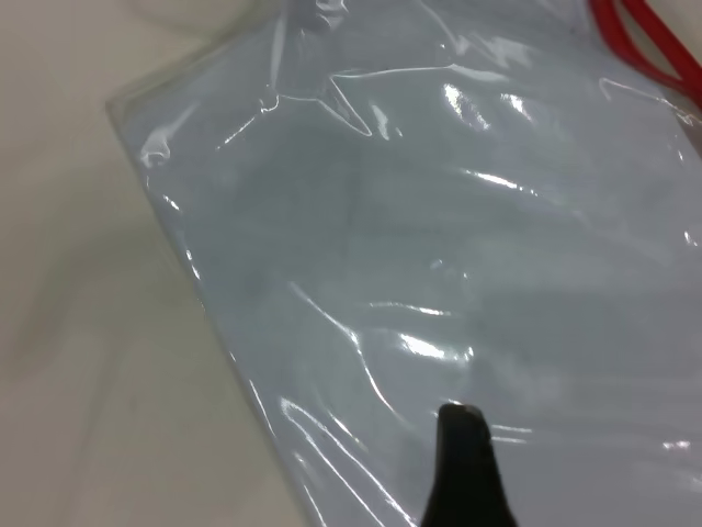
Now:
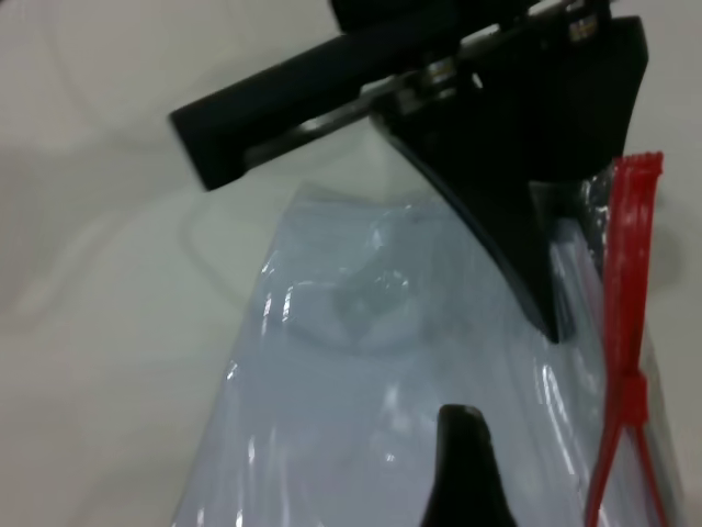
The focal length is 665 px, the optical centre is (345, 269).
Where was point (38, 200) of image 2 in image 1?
out of view
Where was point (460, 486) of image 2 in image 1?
on the gripper
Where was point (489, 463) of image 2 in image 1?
on the gripper
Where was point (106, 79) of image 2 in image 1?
out of view
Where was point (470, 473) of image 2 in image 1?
on the gripper
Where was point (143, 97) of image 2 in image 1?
out of view
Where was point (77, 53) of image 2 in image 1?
out of view
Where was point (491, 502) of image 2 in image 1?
on the gripper
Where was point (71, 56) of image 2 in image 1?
out of view
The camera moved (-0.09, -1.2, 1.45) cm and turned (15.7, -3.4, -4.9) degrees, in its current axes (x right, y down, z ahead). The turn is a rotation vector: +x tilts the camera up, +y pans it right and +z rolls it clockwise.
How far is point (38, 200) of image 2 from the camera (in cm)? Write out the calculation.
In image 1: out of view, so can't triangulate
Estimated depth ≈ 38.7 cm
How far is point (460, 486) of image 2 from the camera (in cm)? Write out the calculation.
In image 1: it moves with the camera, so can't triangulate
Estimated depth ≈ 9.6 cm
